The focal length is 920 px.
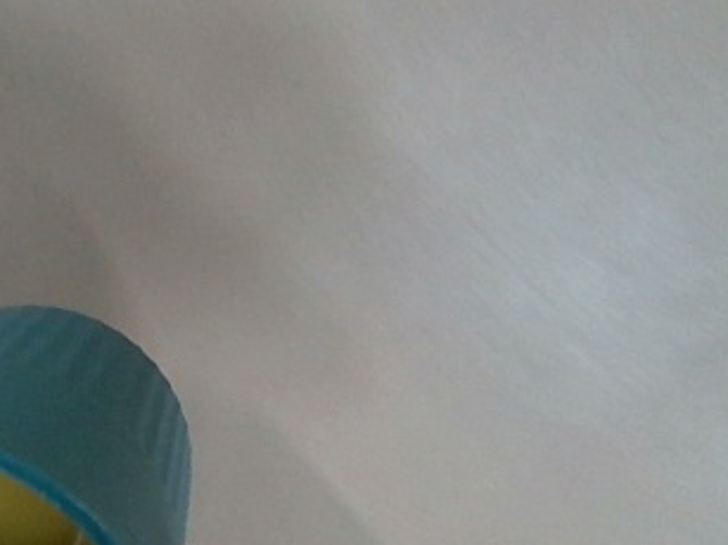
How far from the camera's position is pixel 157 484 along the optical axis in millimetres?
157

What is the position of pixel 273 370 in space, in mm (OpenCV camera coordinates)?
(-28, 31, 285)

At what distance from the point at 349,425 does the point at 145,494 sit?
14.7cm

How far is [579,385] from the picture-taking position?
0.290m

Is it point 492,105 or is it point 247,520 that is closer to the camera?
point 492,105

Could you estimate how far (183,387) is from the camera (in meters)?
0.285

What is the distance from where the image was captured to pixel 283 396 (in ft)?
0.942

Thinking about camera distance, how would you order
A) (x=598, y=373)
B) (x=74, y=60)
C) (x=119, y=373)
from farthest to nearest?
(x=598, y=373)
(x=74, y=60)
(x=119, y=373)

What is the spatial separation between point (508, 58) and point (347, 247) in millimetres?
72

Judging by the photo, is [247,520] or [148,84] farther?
[247,520]

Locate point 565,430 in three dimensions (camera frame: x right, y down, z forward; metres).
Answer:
(0.060, 0.048, 0.293)

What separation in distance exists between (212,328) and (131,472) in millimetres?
137

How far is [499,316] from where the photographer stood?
0.936 ft

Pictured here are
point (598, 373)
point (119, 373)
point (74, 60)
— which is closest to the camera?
point (119, 373)

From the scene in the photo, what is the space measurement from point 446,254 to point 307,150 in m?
0.052

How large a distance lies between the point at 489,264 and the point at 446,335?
25mm

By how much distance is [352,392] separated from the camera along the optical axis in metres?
0.288

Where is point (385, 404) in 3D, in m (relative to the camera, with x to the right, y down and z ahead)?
(0.006, 0.041, 0.289)

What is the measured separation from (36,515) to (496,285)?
0.487 feet

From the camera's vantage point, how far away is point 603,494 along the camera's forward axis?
29.7cm

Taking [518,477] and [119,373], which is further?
[518,477]

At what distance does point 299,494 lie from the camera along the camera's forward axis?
0.293 meters

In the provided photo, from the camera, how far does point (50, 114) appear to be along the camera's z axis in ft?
0.879
